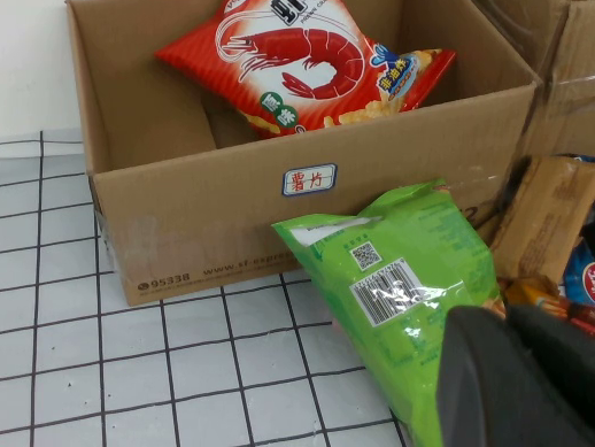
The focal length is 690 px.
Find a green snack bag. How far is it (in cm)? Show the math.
Pixel: (400, 286)
Endpoints: (351, 339), (489, 251)
Size in pixels = sqrt((489 - 351)^2 + (339 - 251)^2) = 164 px
Real size: about 10.2 cm
Distance = focal length * real size / size in pixels = 690 * 10.2 / 164 = 42.9 cm
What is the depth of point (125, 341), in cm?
52.3
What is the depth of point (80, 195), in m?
0.633
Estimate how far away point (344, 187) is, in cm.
49.2
